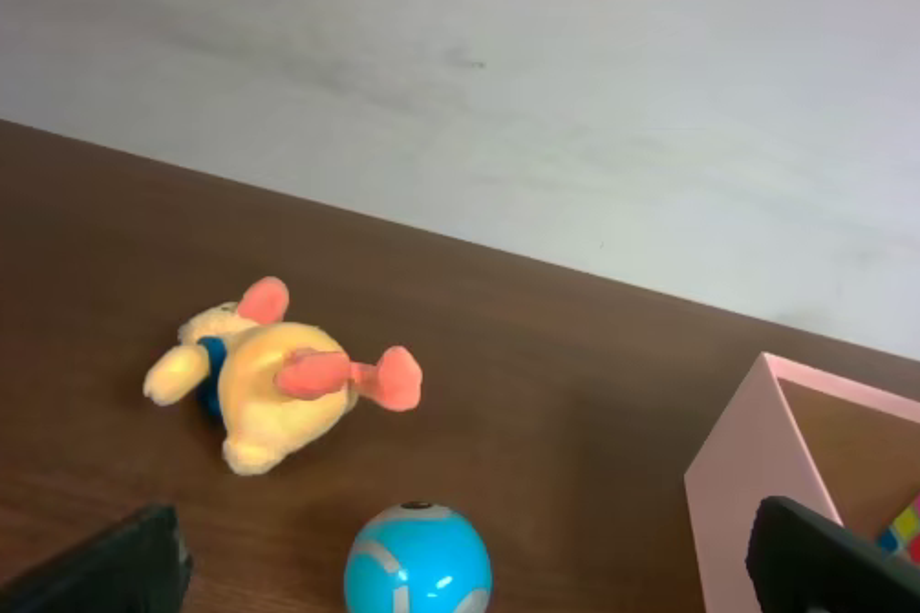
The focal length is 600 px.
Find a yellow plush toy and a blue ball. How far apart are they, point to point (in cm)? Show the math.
Yellow plush toy: pixel (278, 381), depth: about 25.4 cm
Blue ball: pixel (417, 566), depth: about 21.5 cm
Offset in the image plane: about 8.9 cm
Depth offset = 25.4 - 21.5 = 3.9 cm
Distance = sqrt(offset in the image plane^2 + depth offset^2) = sqrt(8.9^2 + 3.9^2) = 9.7 cm
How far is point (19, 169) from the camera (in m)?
0.50
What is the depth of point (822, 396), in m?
0.33
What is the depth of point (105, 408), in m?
0.31
